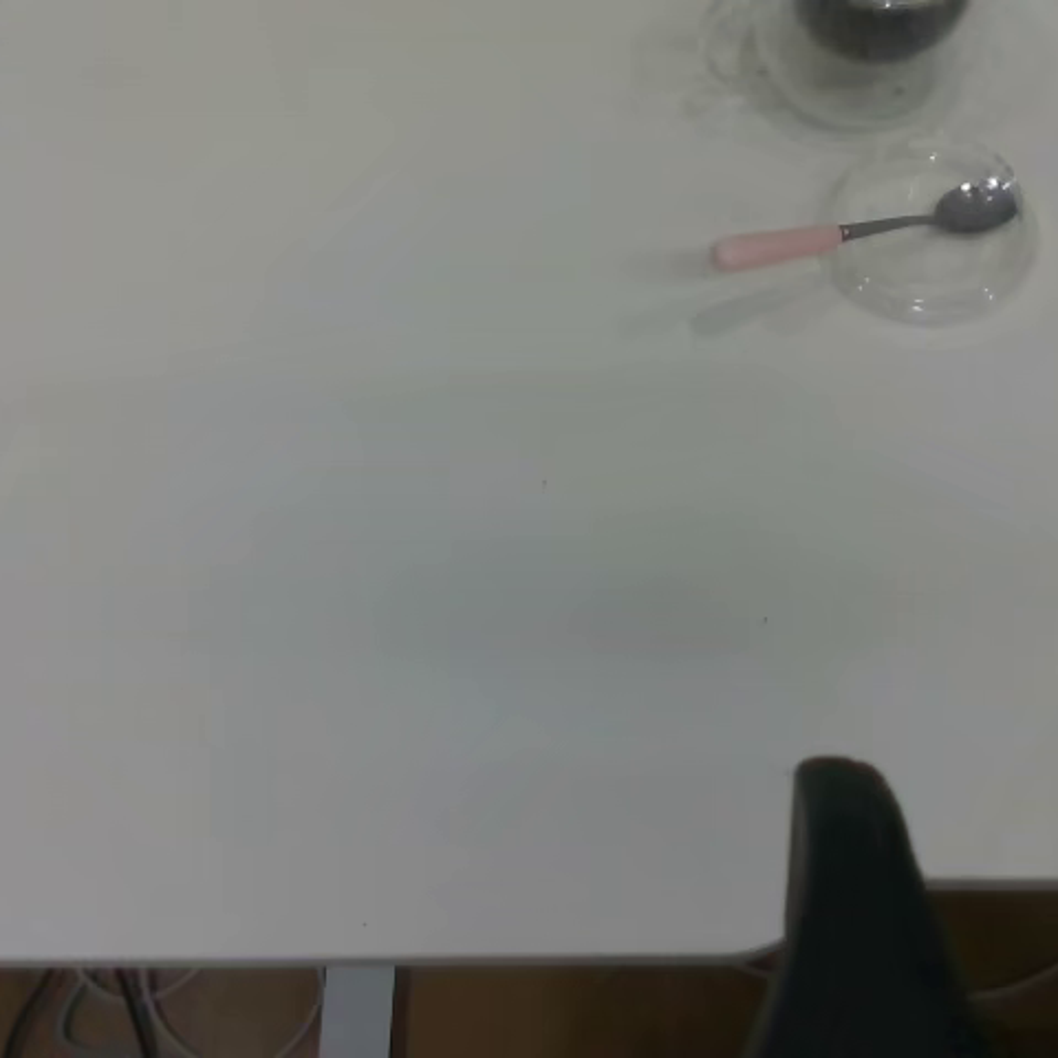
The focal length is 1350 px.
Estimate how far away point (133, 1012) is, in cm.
123.2
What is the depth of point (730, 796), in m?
0.472
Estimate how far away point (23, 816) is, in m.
0.475
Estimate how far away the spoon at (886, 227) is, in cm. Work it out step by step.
Physical size ≈ 13.1 cm
Endpoints: (716, 267), (1017, 198)
Apparent size = √((1017 - 716)² + (267 - 198)²) = 309 px
Depth = focal length × physical size / apparent size = 1350 × 13.1 / 309 = 57.2 cm
